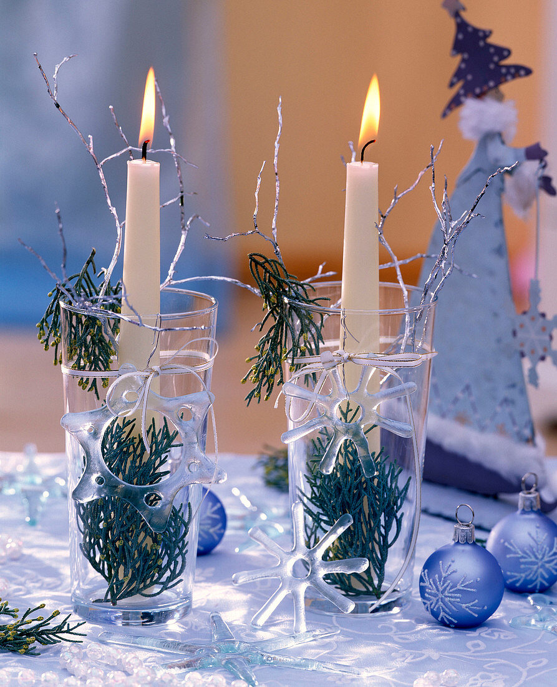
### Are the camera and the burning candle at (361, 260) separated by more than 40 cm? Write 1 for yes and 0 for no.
1

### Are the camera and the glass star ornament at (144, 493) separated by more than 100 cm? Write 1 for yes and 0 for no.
0

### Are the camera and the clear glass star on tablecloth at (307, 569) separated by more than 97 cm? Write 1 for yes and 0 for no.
0

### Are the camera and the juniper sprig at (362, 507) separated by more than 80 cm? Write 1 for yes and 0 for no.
0

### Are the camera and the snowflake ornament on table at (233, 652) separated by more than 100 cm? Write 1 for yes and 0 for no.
0

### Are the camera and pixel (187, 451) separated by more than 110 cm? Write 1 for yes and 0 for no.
0

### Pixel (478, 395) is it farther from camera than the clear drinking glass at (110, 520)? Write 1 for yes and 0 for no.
1

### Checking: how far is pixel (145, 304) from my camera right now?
61.6 cm.

